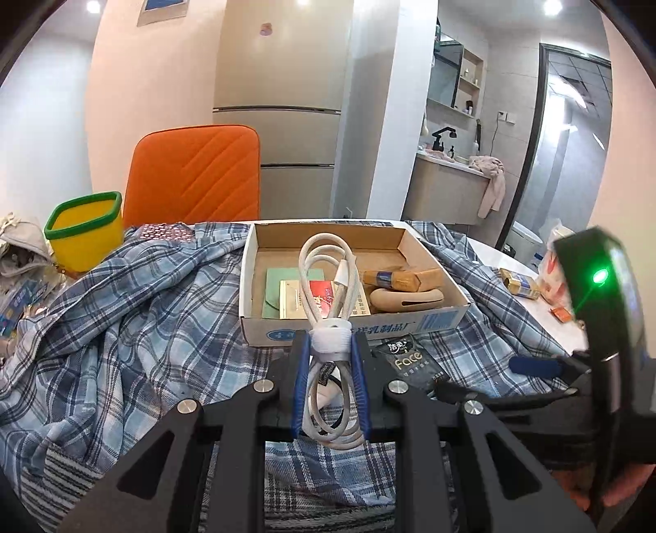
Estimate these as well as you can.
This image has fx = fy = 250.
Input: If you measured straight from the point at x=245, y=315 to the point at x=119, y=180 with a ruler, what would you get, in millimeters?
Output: It's about 1597 millimeters.
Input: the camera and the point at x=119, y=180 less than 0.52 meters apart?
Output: nope
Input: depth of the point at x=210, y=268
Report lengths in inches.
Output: I'd say 12.0 inches.
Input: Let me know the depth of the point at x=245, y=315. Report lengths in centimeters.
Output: I'd say 20.6 centimeters.
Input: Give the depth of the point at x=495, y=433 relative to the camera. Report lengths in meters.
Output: Roughly 0.049 meters.
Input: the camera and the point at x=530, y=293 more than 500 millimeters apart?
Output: nope
